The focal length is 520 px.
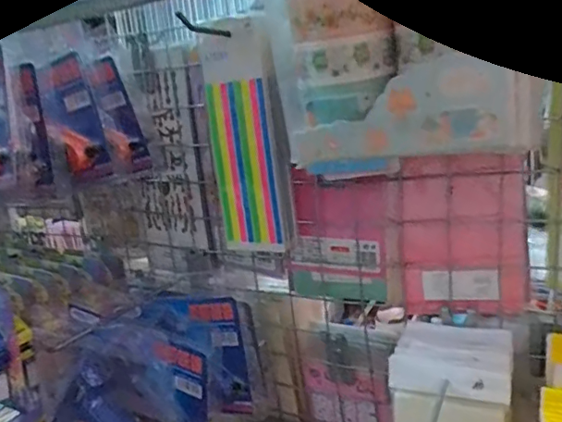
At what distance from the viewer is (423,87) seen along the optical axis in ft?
0.543

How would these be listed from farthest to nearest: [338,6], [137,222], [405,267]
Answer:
1. [137,222]
2. [405,267]
3. [338,6]

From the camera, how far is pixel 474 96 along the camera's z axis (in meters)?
0.162

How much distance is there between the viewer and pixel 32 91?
0.409m

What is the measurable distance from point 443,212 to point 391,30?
26.8 centimetres

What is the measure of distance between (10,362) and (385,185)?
41.2 centimetres

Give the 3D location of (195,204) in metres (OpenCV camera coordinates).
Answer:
(-0.089, -0.006, 0.547)

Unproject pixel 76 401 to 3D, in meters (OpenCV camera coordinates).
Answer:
(-0.173, 0.161, 0.445)

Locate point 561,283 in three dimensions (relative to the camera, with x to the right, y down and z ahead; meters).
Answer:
(0.210, 0.054, 0.393)

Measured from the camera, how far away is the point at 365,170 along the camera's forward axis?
0.396 m

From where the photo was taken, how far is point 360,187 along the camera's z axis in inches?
17.56

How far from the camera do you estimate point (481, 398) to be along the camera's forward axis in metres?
0.353

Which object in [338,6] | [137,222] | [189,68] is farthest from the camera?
[137,222]

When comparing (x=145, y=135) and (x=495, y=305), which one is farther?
(x=145, y=135)

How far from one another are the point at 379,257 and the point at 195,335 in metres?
0.181

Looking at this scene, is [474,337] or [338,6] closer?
[338,6]

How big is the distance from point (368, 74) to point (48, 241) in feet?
2.119

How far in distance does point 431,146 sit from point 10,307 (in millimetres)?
519

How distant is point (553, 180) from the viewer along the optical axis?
1.233 feet

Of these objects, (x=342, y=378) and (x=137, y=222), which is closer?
(x=342, y=378)

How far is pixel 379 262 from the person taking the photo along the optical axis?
0.457 metres

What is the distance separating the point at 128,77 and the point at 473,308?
1.229ft

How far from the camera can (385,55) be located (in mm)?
177
